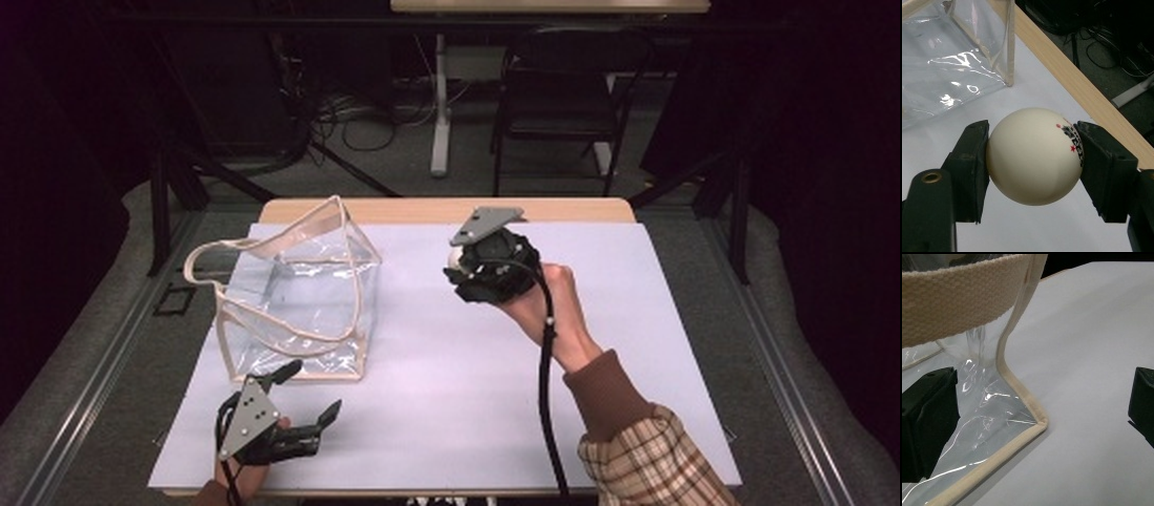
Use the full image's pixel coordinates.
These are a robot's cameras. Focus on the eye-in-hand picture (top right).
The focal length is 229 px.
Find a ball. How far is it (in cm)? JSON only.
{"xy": [1033, 155], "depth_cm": 7.6}
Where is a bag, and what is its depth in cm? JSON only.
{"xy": [912, 58], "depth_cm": 37.4}
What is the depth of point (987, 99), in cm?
37.5
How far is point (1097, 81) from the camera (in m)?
1.481
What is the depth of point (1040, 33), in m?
0.541
